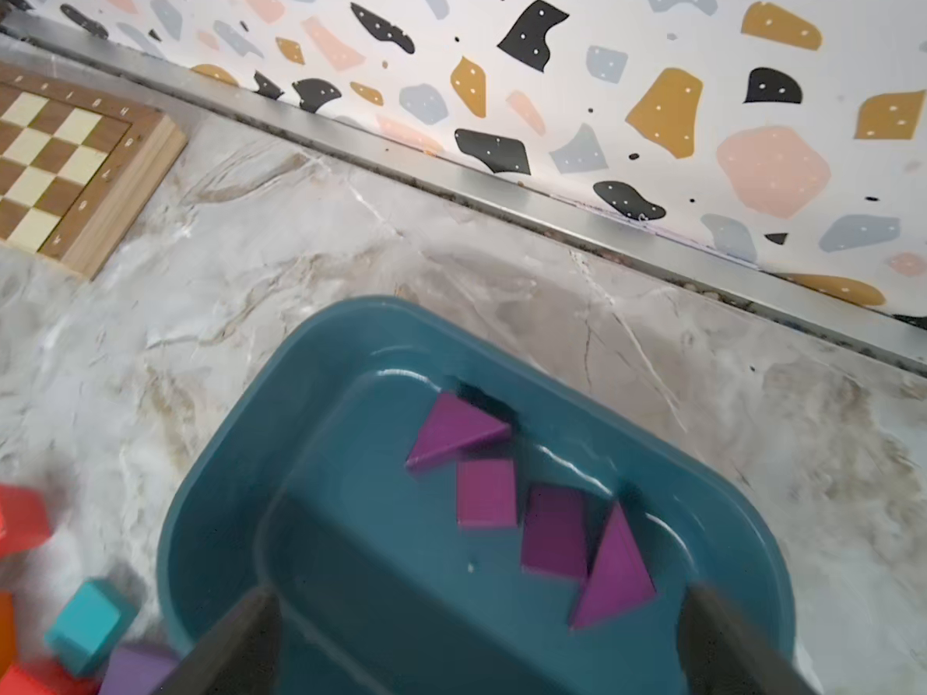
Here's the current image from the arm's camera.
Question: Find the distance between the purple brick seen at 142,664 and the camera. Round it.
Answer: about 25 centimeters

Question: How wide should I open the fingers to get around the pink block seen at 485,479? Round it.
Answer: about 3 centimeters

